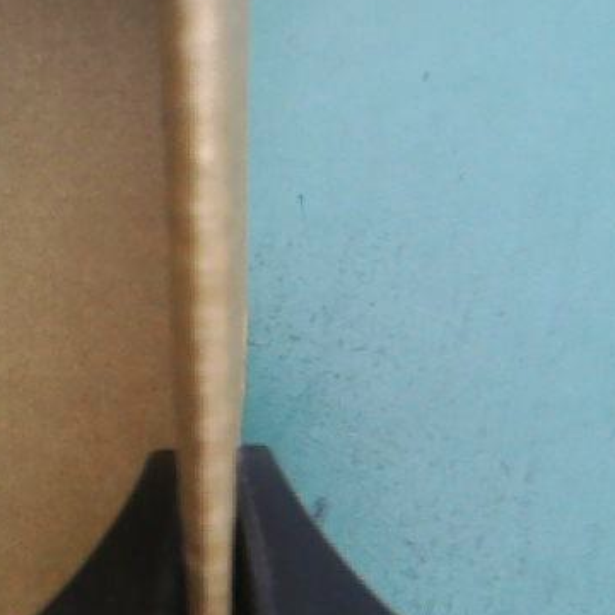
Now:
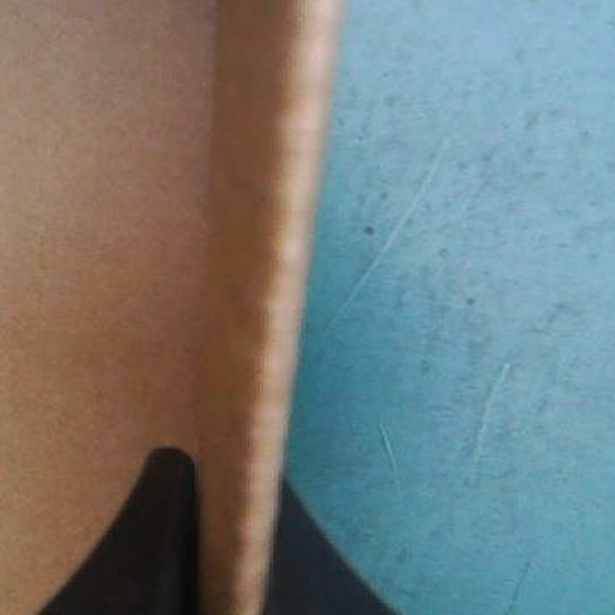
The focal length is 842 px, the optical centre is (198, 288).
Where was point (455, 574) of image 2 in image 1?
hidden
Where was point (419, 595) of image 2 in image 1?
hidden
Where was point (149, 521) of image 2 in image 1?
on the gripper
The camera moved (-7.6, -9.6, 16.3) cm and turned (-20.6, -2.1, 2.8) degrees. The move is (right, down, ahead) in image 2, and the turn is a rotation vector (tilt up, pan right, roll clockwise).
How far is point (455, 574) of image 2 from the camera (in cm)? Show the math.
Same point in image 1: hidden, so can't triangulate
Depth ≈ 22.4 cm
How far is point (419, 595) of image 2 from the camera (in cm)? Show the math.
Same point in image 1: hidden, so can't triangulate
Depth ≈ 22.5 cm
